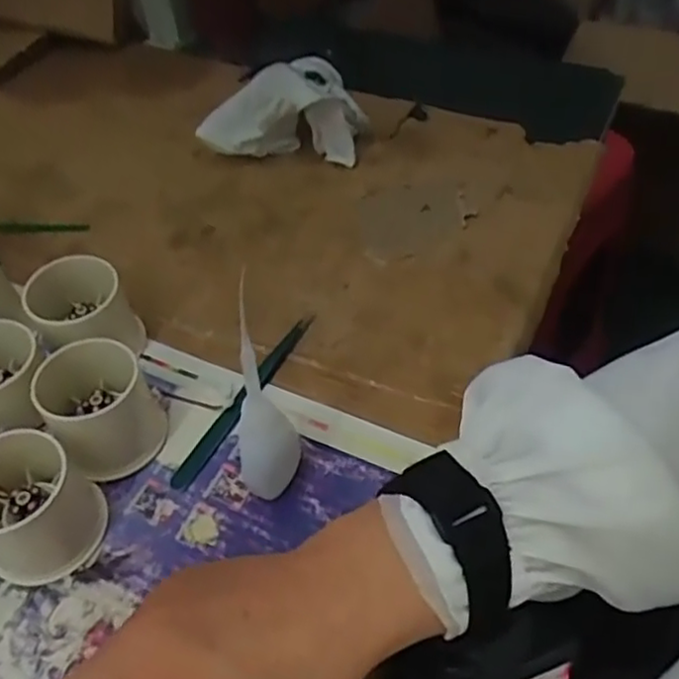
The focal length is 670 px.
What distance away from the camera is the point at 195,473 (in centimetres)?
34.4

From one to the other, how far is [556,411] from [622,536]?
2.16 inches

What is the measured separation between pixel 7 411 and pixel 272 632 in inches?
7.40

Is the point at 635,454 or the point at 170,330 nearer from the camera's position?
the point at 635,454

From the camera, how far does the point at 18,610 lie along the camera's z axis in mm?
303

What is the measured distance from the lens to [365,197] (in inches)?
18.70

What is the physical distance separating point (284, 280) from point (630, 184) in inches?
29.35

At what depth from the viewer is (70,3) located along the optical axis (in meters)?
0.587

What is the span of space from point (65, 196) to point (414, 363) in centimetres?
28.8

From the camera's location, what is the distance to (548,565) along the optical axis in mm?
262

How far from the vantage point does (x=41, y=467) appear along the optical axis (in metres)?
0.332

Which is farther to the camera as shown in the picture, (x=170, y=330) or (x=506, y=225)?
(x=506, y=225)

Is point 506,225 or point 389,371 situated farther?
point 506,225

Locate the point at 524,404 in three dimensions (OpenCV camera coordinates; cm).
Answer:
(7.9, 2.8, 28.8)

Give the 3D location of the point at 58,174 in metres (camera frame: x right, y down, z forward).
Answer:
(-0.207, -0.121, 0.493)

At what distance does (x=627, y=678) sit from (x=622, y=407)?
0.429 ft

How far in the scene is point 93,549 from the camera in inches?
12.54

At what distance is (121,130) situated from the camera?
0.534 metres

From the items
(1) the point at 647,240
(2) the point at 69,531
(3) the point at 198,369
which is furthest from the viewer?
(1) the point at 647,240

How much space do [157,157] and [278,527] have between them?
319mm

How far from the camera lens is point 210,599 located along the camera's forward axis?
236 mm

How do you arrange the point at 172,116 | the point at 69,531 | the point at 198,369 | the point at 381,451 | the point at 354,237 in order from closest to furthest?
the point at 69,531 → the point at 381,451 → the point at 198,369 → the point at 354,237 → the point at 172,116

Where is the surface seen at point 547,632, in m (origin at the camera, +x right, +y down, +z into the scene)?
(0.084, 0.118, 0.270)
